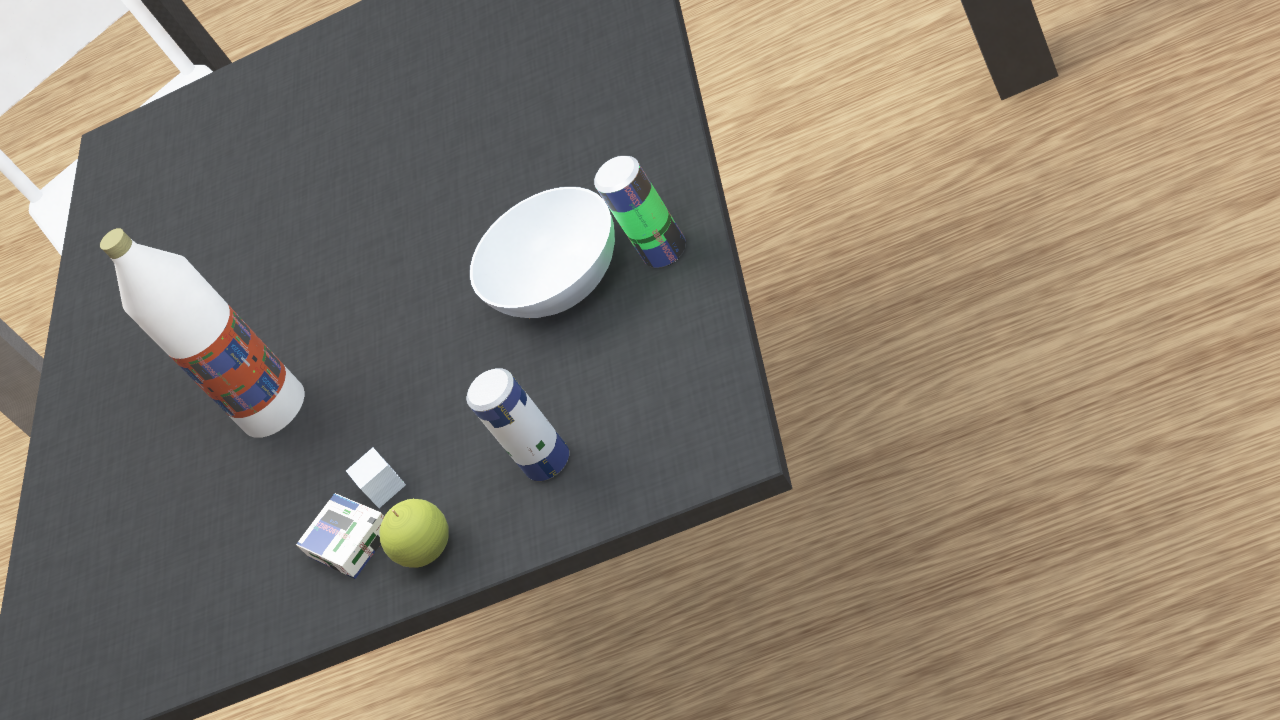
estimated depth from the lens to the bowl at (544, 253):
2.1 m.
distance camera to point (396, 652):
2.9 m.
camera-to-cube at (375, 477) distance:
1.9 m.
